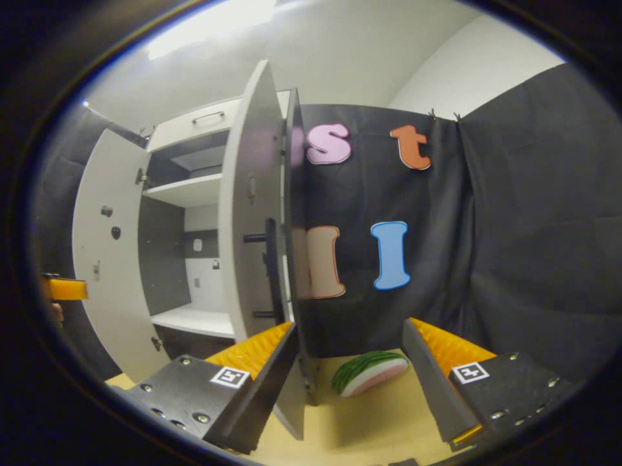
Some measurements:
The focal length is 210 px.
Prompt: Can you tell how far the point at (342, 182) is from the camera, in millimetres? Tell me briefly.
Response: That's 809 millimetres.

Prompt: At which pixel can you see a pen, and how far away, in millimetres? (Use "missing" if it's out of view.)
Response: missing

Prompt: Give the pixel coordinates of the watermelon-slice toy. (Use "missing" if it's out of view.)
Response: (369, 372)

